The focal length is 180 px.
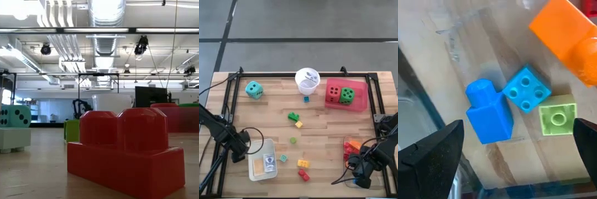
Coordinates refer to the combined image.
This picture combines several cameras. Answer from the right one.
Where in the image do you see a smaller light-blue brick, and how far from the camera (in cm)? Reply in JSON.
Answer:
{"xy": [526, 89], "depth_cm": 15.9}

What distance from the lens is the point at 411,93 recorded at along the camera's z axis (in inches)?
8.70

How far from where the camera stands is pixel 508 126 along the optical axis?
0.583 feet

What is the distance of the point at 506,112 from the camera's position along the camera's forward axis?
17.8cm

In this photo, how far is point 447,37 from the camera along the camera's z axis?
0.180 meters

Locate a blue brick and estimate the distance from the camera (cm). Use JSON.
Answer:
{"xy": [489, 112], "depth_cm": 16.6}

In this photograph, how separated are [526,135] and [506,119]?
0.154 ft

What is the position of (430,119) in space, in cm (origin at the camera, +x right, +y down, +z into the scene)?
(-8.4, 2.5, 23.1)

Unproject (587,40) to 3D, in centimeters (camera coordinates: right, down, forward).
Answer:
(5.6, -3.7, 10.9)

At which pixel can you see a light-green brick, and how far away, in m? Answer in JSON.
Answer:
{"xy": [557, 117], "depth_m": 0.165}

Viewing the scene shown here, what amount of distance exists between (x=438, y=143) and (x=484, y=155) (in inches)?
6.75

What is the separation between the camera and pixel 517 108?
0.195 m

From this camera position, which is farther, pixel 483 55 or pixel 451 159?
pixel 483 55

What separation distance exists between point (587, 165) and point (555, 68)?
3.90 inches

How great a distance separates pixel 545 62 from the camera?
0.167 metres

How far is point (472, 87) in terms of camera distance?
0.169 m

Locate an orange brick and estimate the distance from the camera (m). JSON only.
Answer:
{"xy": [579, 41], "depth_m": 0.114}

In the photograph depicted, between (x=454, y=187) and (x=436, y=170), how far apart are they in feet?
0.538

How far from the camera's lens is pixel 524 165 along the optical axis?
0.753 feet

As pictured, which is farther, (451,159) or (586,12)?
(586,12)

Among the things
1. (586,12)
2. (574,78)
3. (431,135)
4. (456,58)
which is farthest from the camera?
(456,58)
